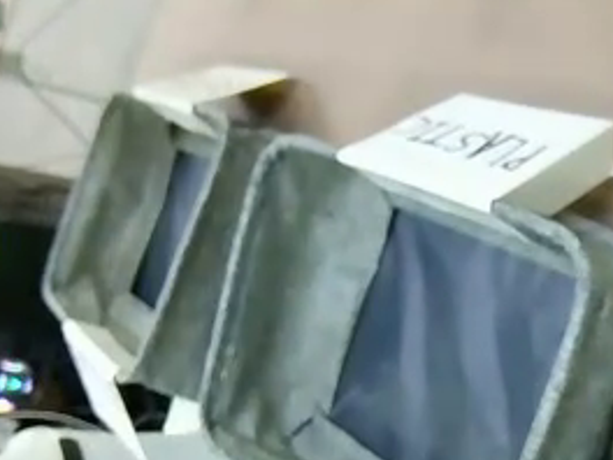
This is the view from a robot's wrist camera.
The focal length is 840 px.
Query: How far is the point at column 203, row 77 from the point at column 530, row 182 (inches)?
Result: 17.2
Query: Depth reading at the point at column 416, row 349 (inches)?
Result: 21.2
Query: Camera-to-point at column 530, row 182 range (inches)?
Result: 16.0
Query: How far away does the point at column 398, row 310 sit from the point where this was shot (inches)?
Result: 21.8
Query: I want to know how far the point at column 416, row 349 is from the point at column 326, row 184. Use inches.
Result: 5.2
